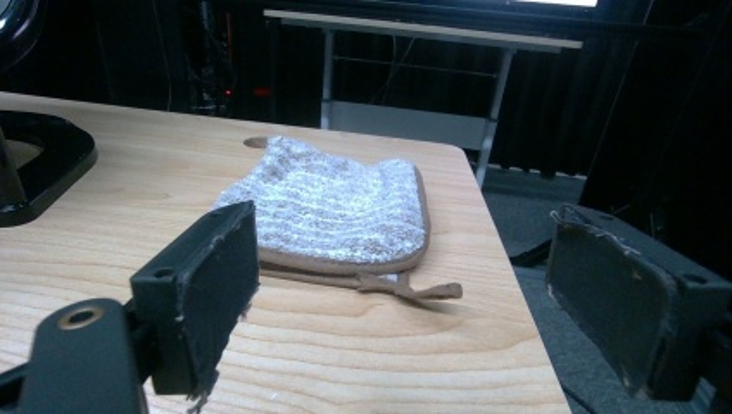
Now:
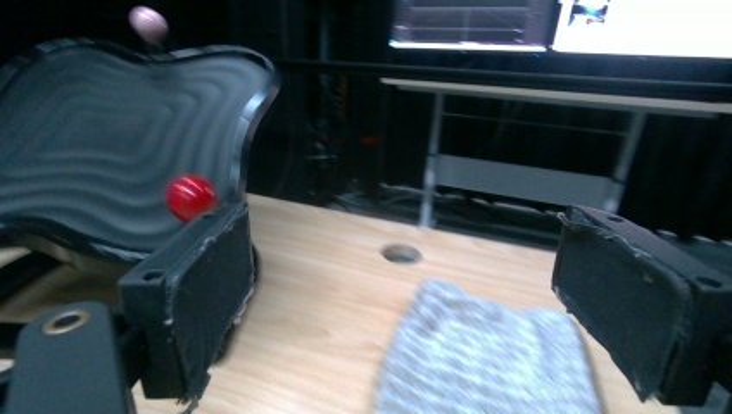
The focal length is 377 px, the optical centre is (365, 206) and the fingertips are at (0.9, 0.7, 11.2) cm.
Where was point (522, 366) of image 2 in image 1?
[362, 198]
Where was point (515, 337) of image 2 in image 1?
[359, 180]
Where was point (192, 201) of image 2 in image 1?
out of view
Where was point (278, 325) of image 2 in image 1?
[109, 193]
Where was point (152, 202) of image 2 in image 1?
out of view
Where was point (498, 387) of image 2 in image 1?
[333, 209]
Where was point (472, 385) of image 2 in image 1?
[308, 209]
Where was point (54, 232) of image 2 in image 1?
out of view
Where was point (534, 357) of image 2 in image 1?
[374, 193]
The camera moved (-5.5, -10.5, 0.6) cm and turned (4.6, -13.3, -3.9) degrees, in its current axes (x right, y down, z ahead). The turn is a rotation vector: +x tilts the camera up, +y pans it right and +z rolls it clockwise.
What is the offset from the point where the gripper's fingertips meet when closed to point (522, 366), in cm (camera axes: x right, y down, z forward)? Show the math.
In image 1: (362, 198)
Lens distortion: small
With the camera's turn undone = (362, 198) rotated by (-4.6, 13.3, 3.9) degrees = (451, 231)
Parallax in y = 231 − 366 = -135 px
Pixels from centre = 231 − 206 = 25 px
Depth = (focal length × move down − pixels from centre × move ahead) ÷ parallax = (377 × (-10.5) − 25 × 0.6) ÷ (-135) = (-3958.5 − 15) ÷ (-135) = -3973.5 ÷ (-135) = 29.4 cm
Right of the camera ≈ 12.4 cm
Down from the camera ≈ 12.7 cm
From the fingertips = (right, down, depth) − fingertips = (12.4, 12.7, 29.4) − (0.9, 0.7, 11.2) = (11.5, 12.0, 18.2) cm
Between the fingers? no
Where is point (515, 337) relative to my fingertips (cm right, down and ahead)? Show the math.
In image 1: (359, 180)
Lens distortion: small
With the camera's turn undone = (359, 180) rotated by (-4.6, 13.3, 3.9) degrees = (448, 213)
Parallax in y = 213 − 337 = -124 px
Pixels from centre = 213 − 206 = 7 px
Depth = (focal length × move down − pixels from centre × move ahead) ÷ parallax = (377 × (-10.5) − 7 × 0.6) ÷ (-124) = (-3958.5 − 4.2) ÷ (-124) = -3962.7 ÷ (-124) = 32.0 cm
Right of the camera ≈ 12.8 cm
Down from the camera ≈ 11.2 cm
From the fingertips = (right, down, depth) − fingertips = (12.8, 11.2, 32.0) − (0.9, 0.7, 11.2) = (11.9, 10.5, 20.8) cm
Between the fingers? no
